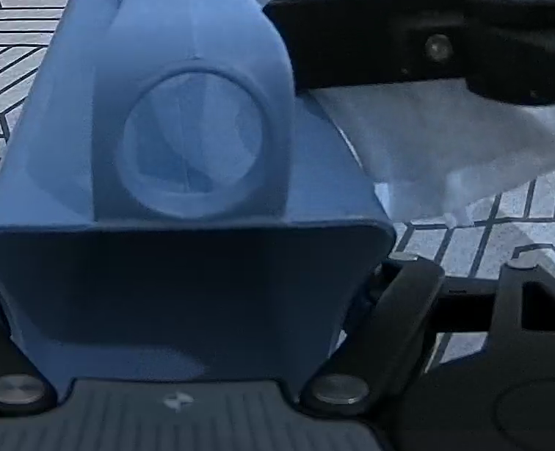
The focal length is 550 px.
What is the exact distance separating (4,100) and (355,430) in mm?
192

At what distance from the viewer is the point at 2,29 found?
0.751 feet

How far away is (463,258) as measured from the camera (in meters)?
0.169

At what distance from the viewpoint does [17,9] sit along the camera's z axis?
24.1 cm

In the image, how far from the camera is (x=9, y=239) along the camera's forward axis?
0.226 feet

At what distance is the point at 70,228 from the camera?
69 mm

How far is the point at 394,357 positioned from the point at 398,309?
1.2cm

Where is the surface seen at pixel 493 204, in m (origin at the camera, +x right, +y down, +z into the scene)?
(0.078, -0.004, 0.187)

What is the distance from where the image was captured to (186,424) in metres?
0.061

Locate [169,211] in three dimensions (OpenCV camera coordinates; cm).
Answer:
(-1.4, -0.2, 7.0)

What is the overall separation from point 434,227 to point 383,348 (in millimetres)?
108

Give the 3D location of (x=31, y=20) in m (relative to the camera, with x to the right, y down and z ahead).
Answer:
(-0.121, -0.100, 0.238)

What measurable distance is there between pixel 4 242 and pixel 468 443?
65mm

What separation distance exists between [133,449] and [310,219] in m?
0.038

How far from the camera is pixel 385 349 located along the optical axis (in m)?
0.077

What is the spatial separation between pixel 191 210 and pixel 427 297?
0.043 metres

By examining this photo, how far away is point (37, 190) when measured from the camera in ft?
0.236

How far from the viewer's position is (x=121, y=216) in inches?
2.74
